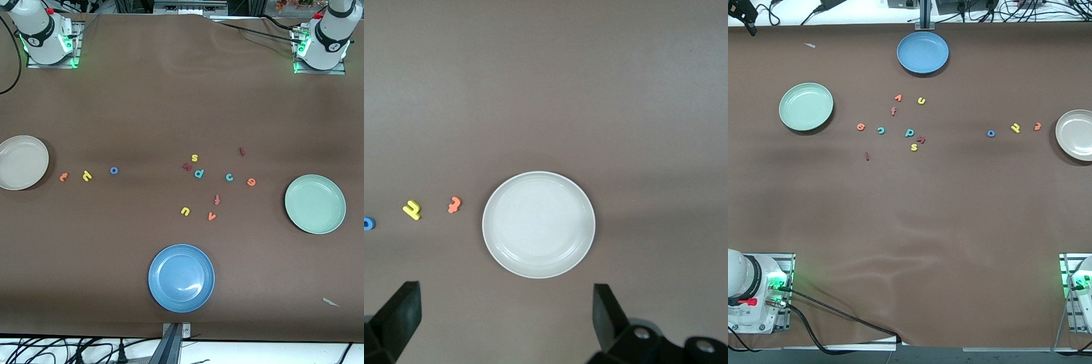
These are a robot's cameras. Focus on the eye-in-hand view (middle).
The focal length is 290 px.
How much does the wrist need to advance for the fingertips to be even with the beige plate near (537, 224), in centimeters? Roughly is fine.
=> Close to 37 centimeters.
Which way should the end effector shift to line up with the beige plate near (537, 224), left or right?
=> Easy: right.
